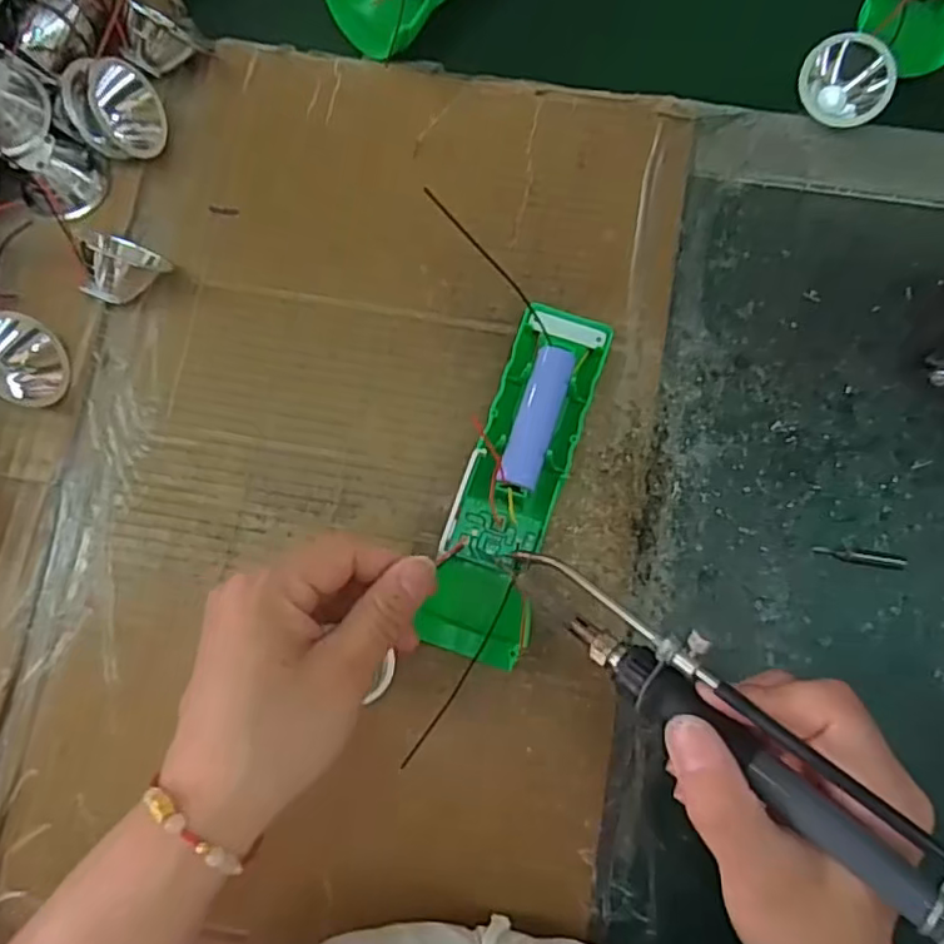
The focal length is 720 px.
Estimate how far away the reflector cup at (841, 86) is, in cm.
35.7
